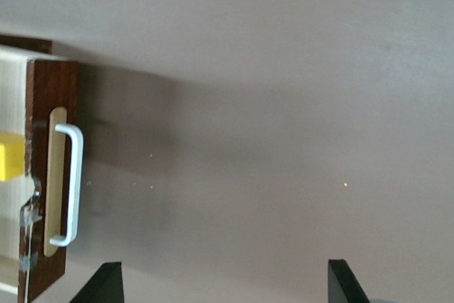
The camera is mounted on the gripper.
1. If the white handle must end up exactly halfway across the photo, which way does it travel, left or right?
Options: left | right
right
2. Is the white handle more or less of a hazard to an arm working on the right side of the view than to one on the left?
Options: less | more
less
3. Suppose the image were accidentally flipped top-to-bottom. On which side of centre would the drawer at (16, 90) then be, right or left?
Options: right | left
left
